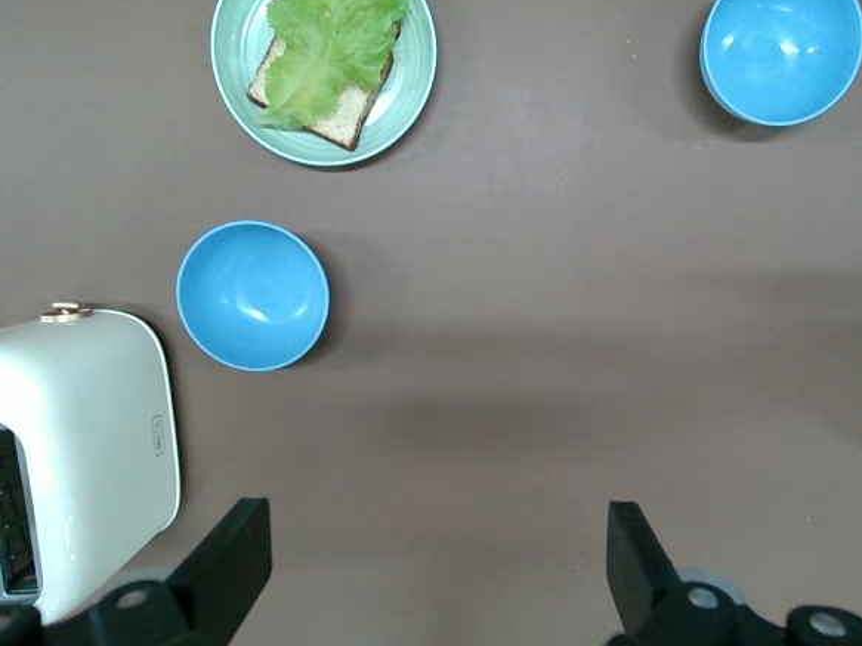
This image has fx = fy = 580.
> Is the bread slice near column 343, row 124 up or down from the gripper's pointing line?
up
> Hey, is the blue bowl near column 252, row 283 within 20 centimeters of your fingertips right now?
nope
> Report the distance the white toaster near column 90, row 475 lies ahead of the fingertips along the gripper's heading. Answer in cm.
around 27.2 centimeters
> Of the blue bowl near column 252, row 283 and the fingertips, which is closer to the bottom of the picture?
the fingertips
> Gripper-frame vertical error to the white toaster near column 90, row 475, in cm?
down: 10.1 centimeters
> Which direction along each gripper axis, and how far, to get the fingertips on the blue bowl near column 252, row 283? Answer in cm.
left: 20.4 centimeters, up: 4.3 centimeters, forward: 38.1 centimeters
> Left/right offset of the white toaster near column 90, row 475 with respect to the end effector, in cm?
left: 29.3 centimeters
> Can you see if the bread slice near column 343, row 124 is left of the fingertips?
yep
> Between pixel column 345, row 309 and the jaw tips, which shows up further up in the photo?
pixel column 345, row 309
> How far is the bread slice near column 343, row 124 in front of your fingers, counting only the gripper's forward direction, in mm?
around 367 millimeters
